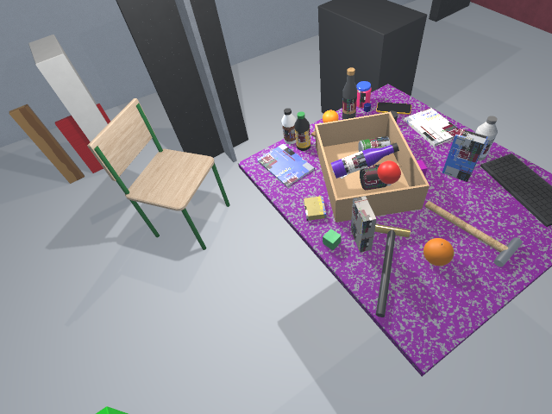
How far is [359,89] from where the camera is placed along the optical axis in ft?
4.93

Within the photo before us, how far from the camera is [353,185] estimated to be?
1283mm

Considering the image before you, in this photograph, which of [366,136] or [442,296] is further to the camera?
[366,136]

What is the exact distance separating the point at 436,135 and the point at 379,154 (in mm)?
368

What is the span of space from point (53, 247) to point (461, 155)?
262.0 centimetres

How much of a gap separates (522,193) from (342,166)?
0.60 meters

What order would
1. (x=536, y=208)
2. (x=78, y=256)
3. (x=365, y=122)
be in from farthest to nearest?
1. (x=78, y=256)
2. (x=365, y=122)
3. (x=536, y=208)

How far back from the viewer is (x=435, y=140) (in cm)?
135.9

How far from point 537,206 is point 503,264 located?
27.4 centimetres

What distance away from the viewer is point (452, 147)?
1.17m

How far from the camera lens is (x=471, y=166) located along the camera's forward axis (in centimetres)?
117.2

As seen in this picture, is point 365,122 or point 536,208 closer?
point 536,208

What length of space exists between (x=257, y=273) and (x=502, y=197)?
1375 millimetres

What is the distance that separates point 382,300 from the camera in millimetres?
969

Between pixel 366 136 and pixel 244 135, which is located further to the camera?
pixel 244 135

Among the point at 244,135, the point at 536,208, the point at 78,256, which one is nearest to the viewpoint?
the point at 536,208

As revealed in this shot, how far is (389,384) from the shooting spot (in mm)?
1648

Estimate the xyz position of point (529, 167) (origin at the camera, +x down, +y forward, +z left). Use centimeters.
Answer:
(-13.9, 121.3, -89.9)

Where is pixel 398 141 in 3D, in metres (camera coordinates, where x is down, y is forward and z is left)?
(-0.245, 1.286, -0.459)

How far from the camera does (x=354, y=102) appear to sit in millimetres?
1448

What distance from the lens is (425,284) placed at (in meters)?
1.01

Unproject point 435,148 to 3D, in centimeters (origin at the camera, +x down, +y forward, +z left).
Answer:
(-23.0, 135.0, -63.2)

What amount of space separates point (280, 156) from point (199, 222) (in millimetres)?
1204
